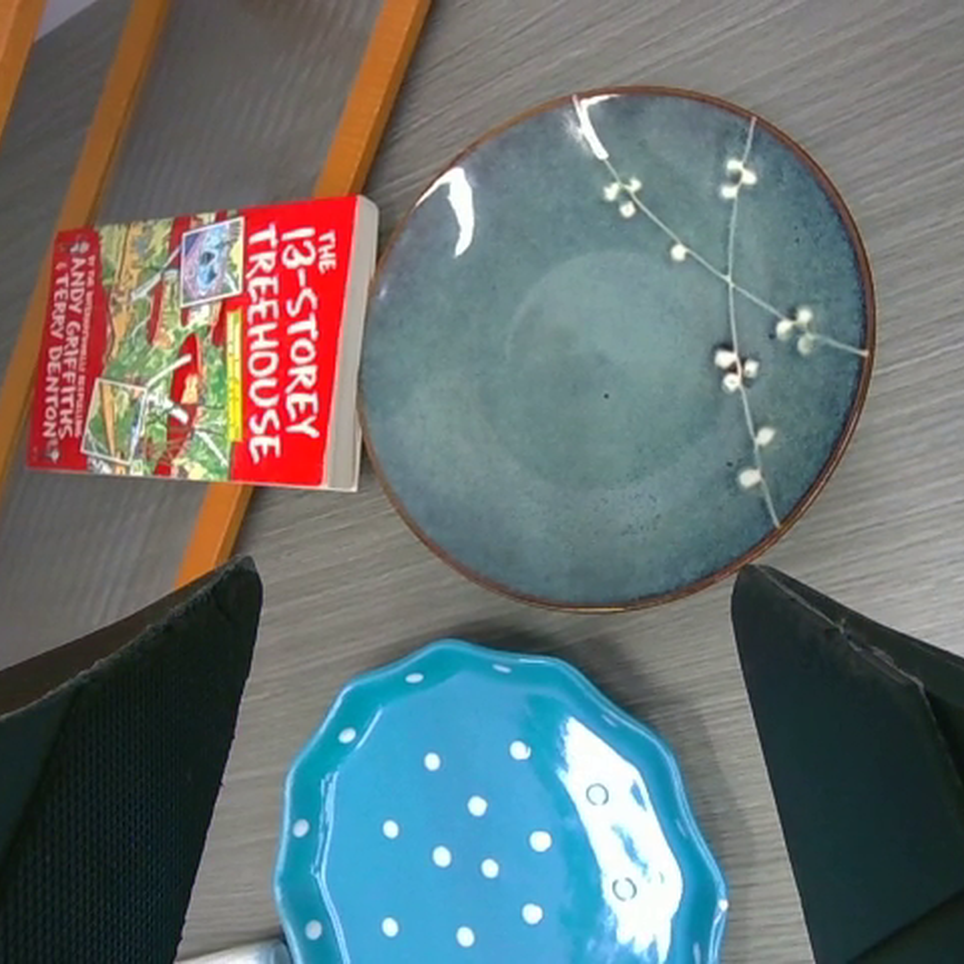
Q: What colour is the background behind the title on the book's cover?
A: The background behind the title is red.
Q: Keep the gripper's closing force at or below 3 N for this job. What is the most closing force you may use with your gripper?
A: I may use at most 3 N of closing force.
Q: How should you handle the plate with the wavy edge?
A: Grip the rim gently; it could chip.
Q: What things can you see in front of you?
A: I can see a paperback book and two plates on a grey surface, with orange strips along one side.
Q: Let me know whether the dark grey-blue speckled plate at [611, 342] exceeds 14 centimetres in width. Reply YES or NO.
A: YES
